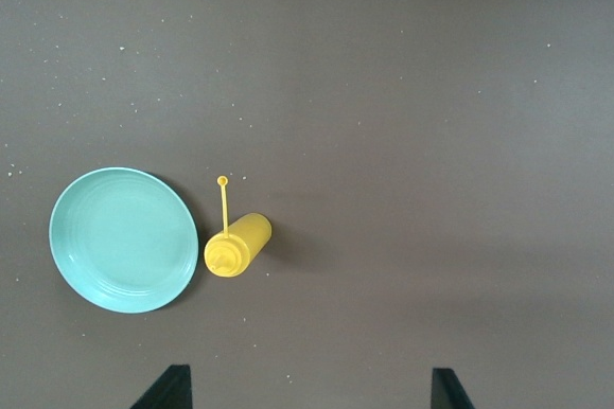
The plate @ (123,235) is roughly 7.7 inches across.
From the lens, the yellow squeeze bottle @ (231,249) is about 16.4 inches away.
